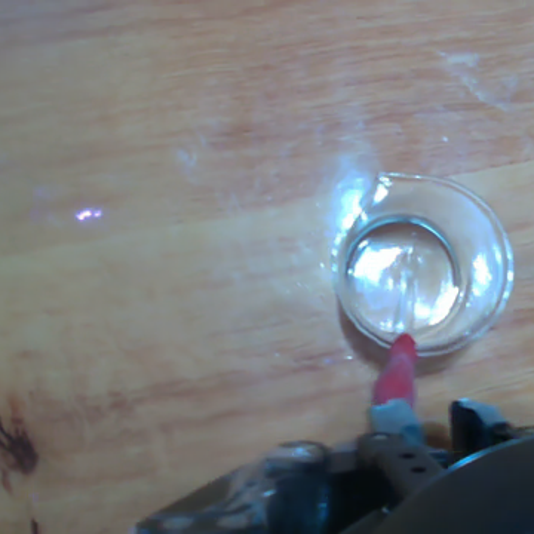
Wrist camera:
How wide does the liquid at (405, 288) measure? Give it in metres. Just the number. 0.057
